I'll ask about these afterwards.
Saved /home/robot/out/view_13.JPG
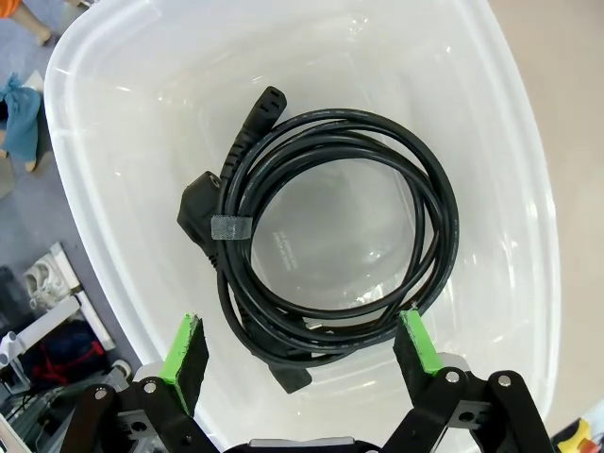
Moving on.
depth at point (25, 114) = 94.2 cm
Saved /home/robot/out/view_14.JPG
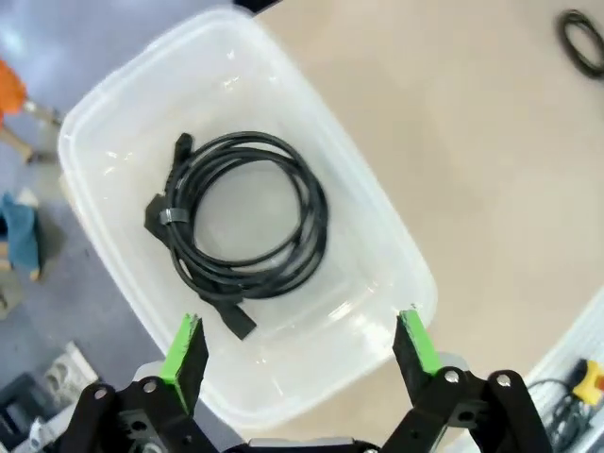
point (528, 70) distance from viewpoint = 37.1 cm
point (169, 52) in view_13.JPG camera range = 18.0 cm
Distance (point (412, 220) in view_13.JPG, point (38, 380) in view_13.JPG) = 170.4 cm
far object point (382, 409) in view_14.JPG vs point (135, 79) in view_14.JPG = Point (382, 409) in view_14.JPG
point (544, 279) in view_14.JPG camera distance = 37.3 cm
